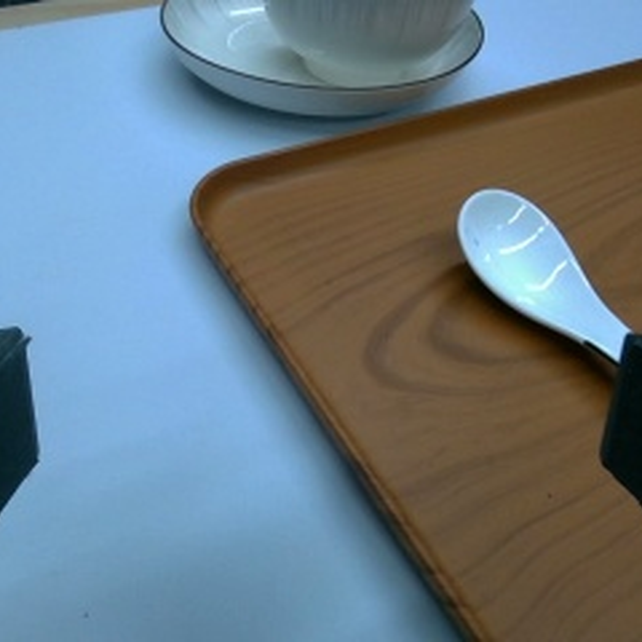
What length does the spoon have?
Around 7.8 cm
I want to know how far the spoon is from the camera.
Around 22.1 cm
